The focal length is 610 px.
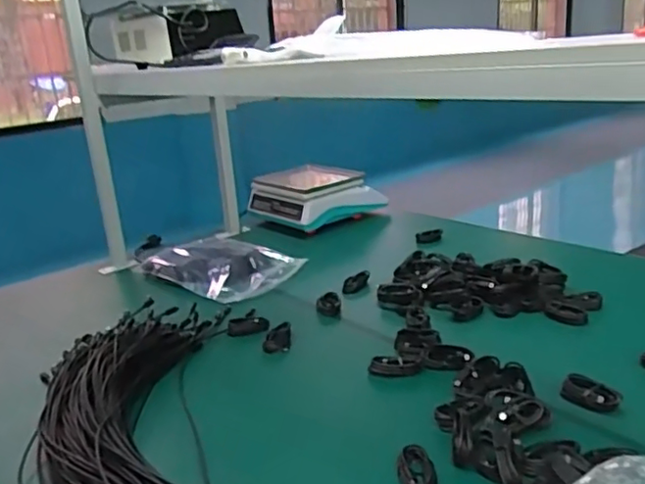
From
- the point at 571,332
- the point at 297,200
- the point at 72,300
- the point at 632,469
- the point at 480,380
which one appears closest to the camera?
the point at 632,469

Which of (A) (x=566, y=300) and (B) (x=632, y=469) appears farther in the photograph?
(A) (x=566, y=300)

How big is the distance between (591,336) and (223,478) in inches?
23.83

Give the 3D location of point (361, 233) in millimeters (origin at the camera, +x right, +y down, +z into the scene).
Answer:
(100, -21, 1561)

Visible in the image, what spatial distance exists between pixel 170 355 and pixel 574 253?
810mm

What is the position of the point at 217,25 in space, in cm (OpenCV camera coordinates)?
(-21.5, -44.0, 123.4)

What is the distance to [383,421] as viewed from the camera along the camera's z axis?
812mm

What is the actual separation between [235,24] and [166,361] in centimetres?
73.6

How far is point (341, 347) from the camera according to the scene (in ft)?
3.289

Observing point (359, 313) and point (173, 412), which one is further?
point (359, 313)

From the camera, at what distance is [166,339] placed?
0.999m

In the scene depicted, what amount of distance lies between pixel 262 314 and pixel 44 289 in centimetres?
48.2

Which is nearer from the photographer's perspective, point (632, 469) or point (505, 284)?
point (632, 469)

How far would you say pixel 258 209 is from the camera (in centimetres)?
169.0

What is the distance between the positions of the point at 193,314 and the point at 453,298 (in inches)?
18.48

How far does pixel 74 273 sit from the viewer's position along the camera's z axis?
132.8 centimetres

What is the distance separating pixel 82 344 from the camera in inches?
39.60

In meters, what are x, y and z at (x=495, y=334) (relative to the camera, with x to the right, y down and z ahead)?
(0.287, 0.154, 1.005)

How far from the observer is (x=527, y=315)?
40.90 inches

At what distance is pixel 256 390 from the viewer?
2.941 feet

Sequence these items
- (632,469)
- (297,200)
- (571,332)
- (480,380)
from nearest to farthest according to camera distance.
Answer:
1. (632,469)
2. (480,380)
3. (571,332)
4. (297,200)

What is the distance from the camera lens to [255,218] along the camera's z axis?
168.3 centimetres

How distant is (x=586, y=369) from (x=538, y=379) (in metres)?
0.082
